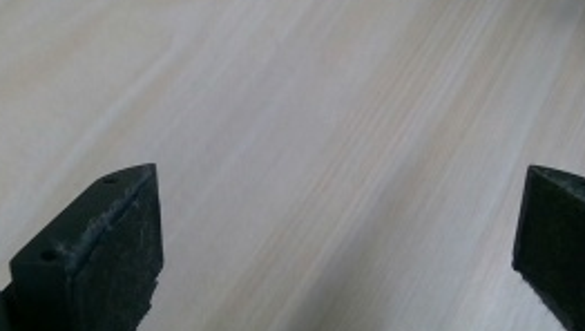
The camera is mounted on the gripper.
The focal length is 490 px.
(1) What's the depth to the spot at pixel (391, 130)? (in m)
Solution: 0.17 m
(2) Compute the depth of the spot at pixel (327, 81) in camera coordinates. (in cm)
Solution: 17 cm
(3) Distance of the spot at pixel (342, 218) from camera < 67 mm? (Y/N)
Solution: N
